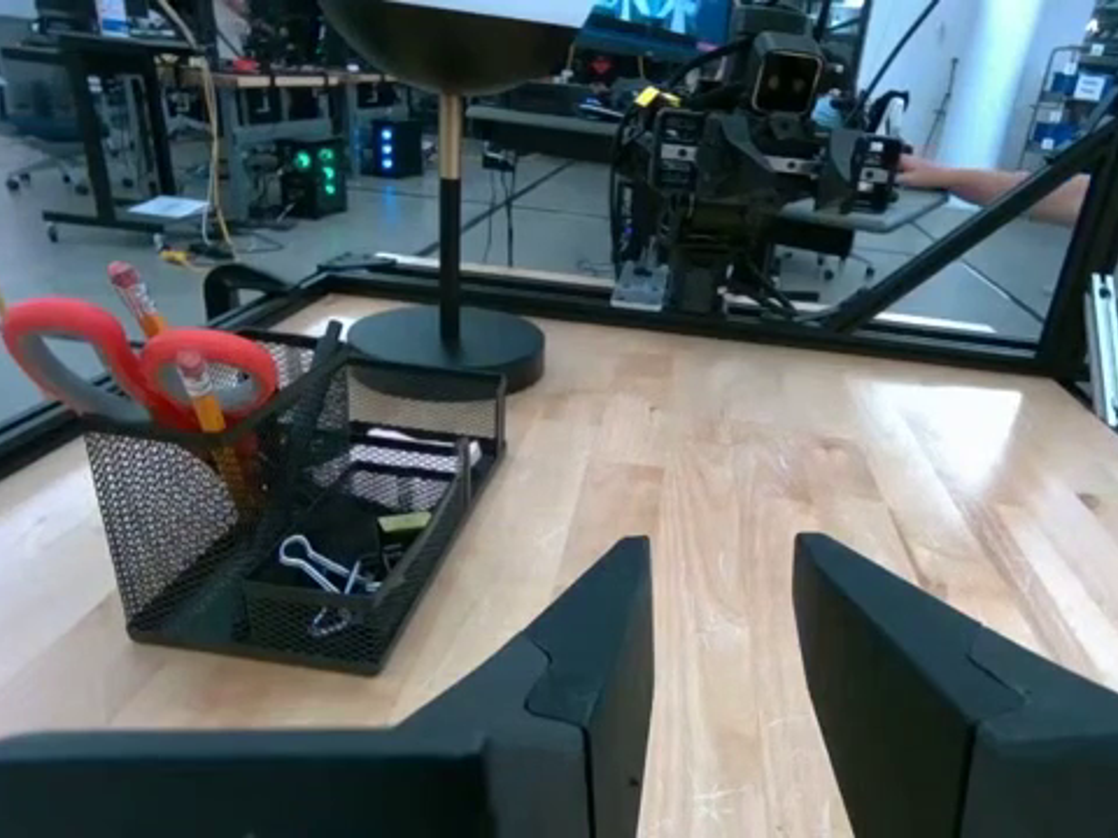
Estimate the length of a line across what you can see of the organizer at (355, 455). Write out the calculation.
True span ≈ 15.5 cm
Edge pixels: (91, 471), (462, 524)
Apparent span = √((462 - 91)² + (524 - 471)²) = 375 px
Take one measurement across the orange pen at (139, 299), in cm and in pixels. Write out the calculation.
True span ≈ 2.5 cm
Edge pixels: (115, 263), (160, 331)
Apparent span = √((160 - 115)² + (331 - 263)²) = 82 px
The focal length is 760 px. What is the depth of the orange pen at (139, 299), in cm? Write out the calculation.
Distance from the camera = focal length · true span / apparent span = 760 · 2.5 / 82 = 23.2 cm
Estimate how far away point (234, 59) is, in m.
3.867
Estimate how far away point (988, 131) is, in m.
4.255
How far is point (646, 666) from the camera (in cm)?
8.9
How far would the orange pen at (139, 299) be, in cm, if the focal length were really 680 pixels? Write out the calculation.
Distance from the camera = focal length · true span / apparent span = 680 · 2.5 / 82 = 20.7 cm
